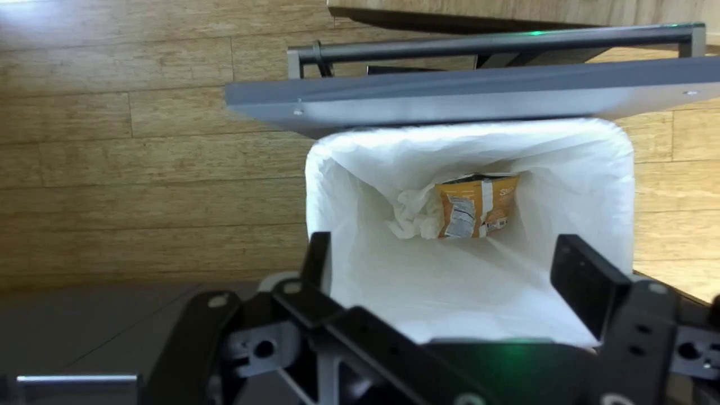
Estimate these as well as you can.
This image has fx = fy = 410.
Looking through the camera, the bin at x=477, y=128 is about 48.8cm away.
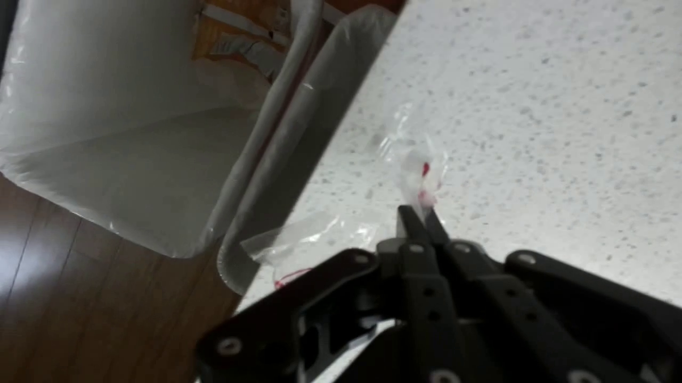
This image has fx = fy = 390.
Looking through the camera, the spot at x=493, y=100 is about 20.6cm away.
